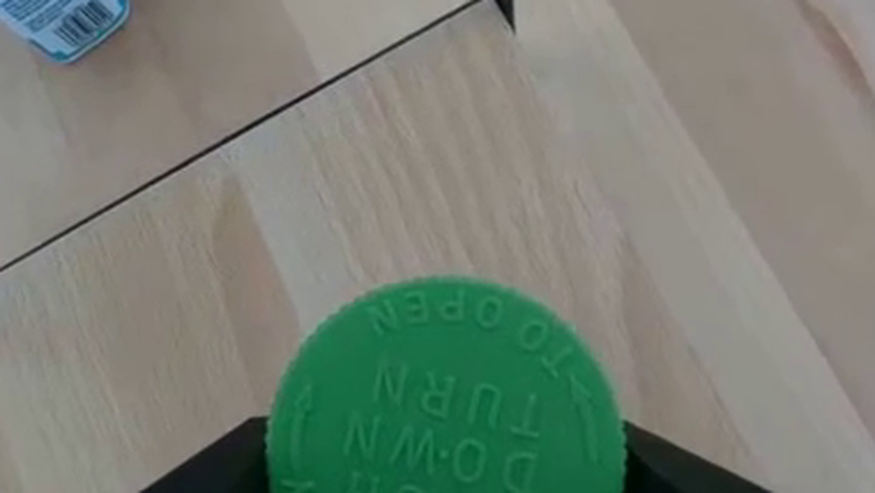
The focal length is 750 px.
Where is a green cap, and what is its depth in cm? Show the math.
Pixel: (447, 443)
Edge pixels: (268, 456), (622, 456)
Apparent size = 622 - 268 = 354 px
Physical size ≈ 4.2 cm
Distance from the camera = focal length * physical size / apparent size = 750 * 4.2 / 354 = 8.9 cm
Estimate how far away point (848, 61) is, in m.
0.22
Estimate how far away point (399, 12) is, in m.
0.26
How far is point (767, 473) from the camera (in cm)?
21.7
